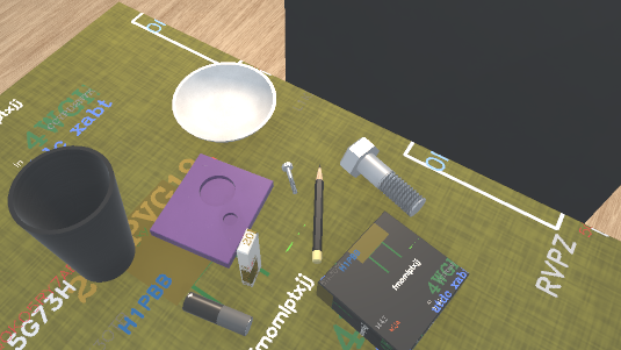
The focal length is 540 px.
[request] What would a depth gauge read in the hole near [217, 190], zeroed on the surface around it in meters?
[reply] 0.005 m
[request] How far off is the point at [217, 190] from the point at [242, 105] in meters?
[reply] 0.095 m
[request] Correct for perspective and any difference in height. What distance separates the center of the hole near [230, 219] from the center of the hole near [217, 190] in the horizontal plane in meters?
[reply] 0.030 m
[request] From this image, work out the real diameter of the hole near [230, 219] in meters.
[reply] 0.012 m
